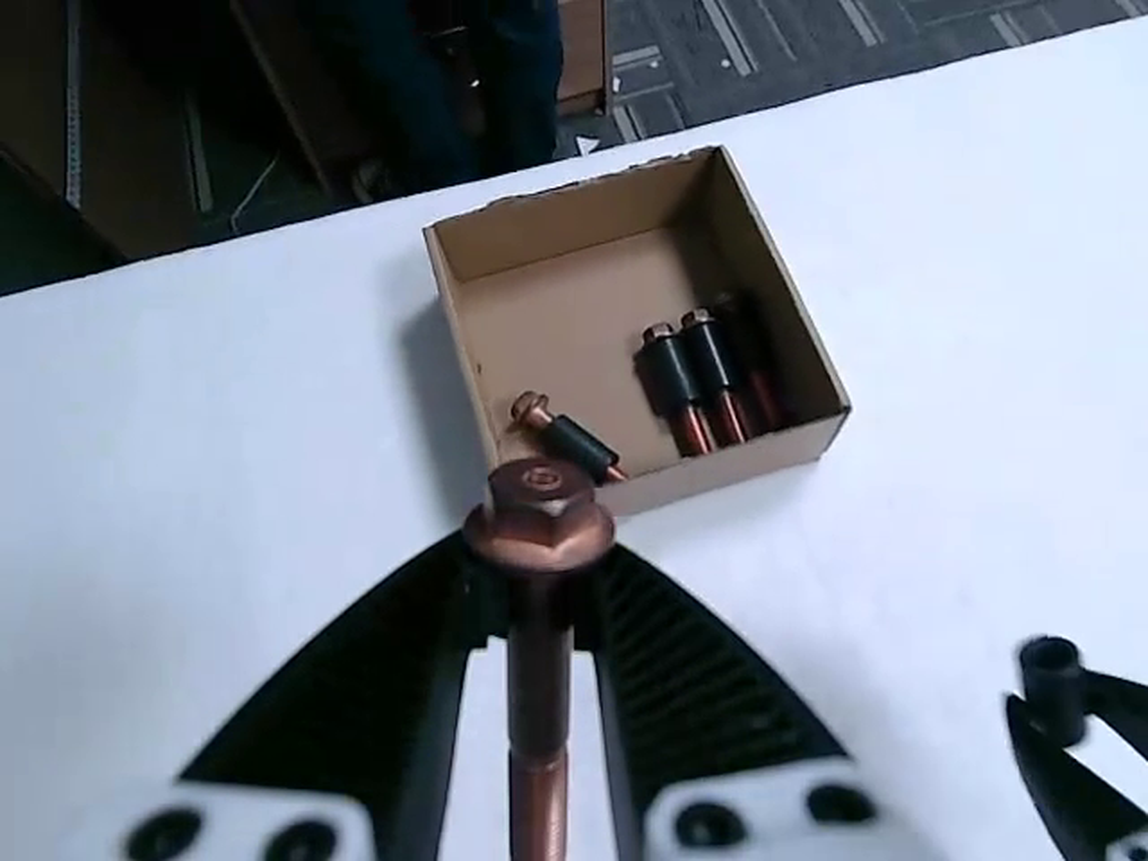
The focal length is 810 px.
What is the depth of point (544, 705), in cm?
12.9
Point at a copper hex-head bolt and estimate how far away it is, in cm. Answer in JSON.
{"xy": [540, 528], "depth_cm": 12.0}
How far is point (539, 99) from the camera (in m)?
1.13
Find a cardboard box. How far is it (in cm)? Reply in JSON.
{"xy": [556, 277], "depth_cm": 42.8}
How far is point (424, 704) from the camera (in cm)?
9.3
